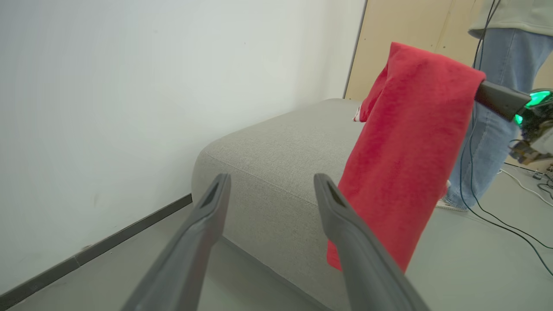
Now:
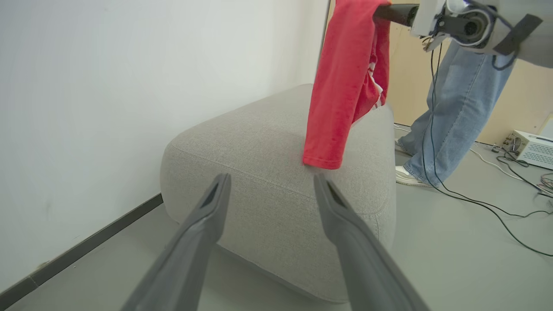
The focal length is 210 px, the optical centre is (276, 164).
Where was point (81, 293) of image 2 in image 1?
[115, 277]
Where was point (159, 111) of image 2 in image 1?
[195, 120]
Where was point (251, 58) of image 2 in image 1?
[282, 74]
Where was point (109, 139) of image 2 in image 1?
[152, 143]
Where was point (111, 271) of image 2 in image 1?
[142, 260]
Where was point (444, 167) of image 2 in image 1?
[472, 190]
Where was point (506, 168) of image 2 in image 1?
[547, 197]
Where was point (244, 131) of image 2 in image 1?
[269, 143]
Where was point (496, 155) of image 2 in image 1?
[537, 182]
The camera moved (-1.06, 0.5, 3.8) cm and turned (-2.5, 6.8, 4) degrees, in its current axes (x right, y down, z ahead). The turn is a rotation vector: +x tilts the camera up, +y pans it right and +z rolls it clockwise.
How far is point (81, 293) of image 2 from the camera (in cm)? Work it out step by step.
In image 1: (115, 277)
Lens distortion: too large to triangulate
Depth ≈ 51.4 cm
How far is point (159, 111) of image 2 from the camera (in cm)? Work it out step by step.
In image 1: (195, 120)
Lens distortion: small
Corrected for the turn = (195, 120) rotated by (2.5, -6.8, -4) degrees = (160, 115)
Shift in y = 115 - 111 = 4 px, too small to triangulate
Depth ≈ 70.2 cm
